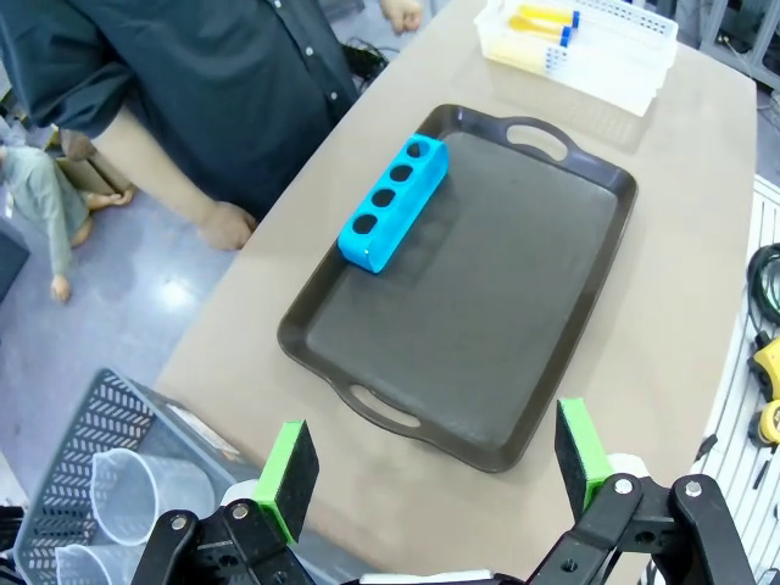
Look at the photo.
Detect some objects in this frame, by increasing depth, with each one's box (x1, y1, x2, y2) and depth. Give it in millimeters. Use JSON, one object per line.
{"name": "clear plastic measuring cup", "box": [55, 545, 144, 585], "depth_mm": 338}
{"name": "clear plastic measuring cup", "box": [90, 448, 216, 546], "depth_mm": 392}
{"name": "gray plastic crate", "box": [15, 369, 372, 585], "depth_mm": 418}
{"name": "dark brown serving tray", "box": [278, 105, 637, 472], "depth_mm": 463}
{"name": "blue rack with holes", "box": [338, 134, 448, 273], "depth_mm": 464}
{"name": "yellow power tool", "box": [748, 332, 780, 402], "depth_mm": 472}
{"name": "black coiled cable", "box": [747, 244, 780, 334], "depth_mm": 535}
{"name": "white plastic basket", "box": [474, 0, 678, 116], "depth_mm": 591}

